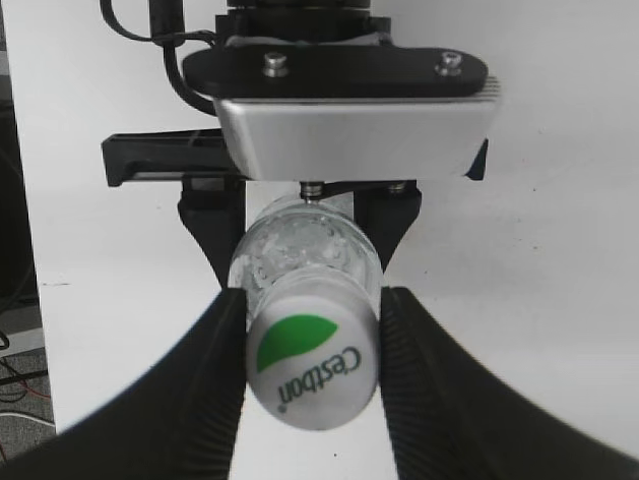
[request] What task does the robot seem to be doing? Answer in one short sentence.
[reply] The gripper is holding a plastic bottle above a white surface.
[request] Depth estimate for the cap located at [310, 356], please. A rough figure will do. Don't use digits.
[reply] five inches
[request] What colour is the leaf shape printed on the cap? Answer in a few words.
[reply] Green.
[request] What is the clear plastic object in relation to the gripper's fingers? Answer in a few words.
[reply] Between the gripper's fingers.
